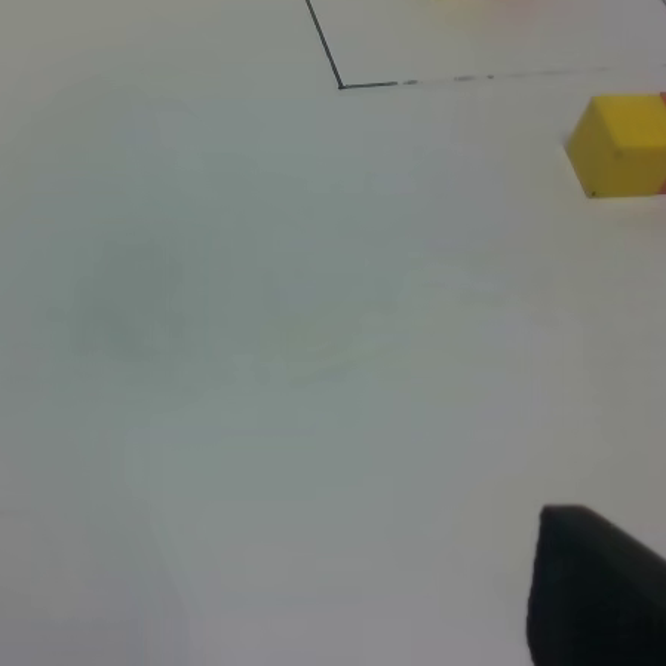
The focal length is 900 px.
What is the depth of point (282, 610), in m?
0.33
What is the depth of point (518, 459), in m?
0.37
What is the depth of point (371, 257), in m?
0.44
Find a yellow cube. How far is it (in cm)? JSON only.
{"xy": [629, 146], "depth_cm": 44.4}
